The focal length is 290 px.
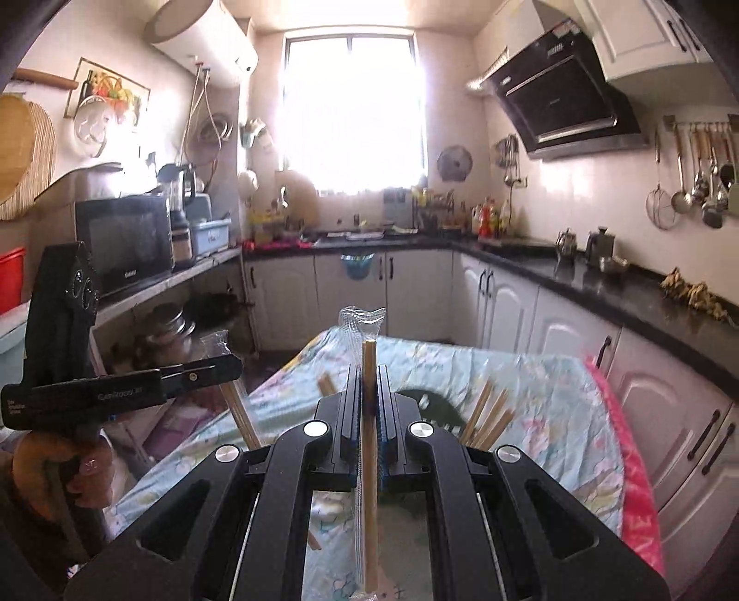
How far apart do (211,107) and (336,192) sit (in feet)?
3.846

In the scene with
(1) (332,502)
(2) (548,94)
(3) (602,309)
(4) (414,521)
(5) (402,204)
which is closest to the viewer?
(4) (414,521)

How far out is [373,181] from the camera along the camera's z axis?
2019 mm

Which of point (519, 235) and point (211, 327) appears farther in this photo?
point (519, 235)

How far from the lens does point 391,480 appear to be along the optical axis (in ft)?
0.208

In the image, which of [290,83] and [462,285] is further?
[290,83]

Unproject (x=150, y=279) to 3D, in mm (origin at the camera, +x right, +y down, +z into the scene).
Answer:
(-672, -76, 689)

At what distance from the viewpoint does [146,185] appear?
1001 millimetres

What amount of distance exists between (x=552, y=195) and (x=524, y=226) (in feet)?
1.160

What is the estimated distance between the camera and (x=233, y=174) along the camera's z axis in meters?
1.606

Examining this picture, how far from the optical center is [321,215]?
6.723ft

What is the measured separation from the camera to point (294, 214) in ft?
6.474

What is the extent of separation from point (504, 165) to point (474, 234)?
61.0 centimetres

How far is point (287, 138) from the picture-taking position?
1.867 meters

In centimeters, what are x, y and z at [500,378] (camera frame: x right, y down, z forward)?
(29.7, 16.7, 56.5)

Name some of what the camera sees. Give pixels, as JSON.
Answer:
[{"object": "bright window", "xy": [354, 106]}, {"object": "black countertop", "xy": [614, 287]}]

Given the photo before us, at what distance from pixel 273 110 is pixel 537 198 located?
1.995m

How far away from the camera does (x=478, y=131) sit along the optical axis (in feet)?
6.162
